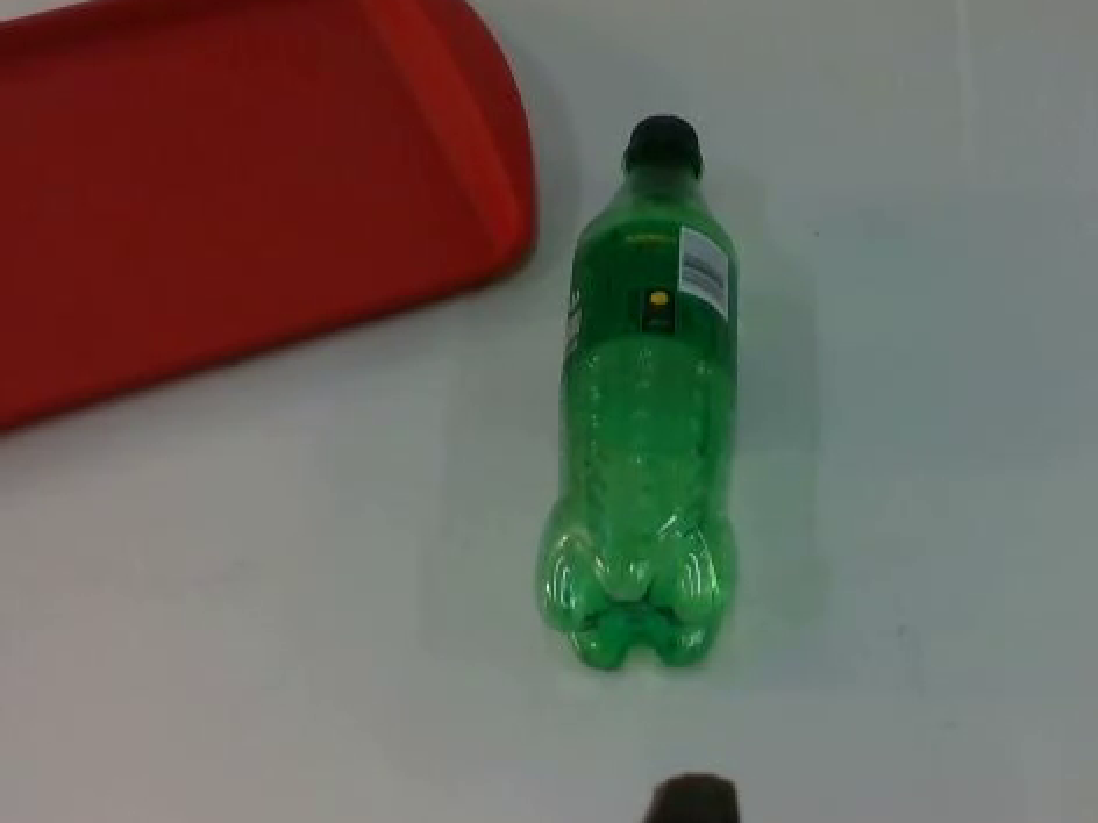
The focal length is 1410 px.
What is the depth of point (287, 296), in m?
0.563
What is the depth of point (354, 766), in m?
0.437
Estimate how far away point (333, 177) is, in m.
0.609
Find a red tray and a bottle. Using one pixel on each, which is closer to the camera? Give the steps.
Red tray: at (275, 152), depth ≈ 62.2 cm
Bottle: at (638, 538), depth ≈ 42.7 cm
Depths: 42.7 < 62.2
Closer to the camera: bottle
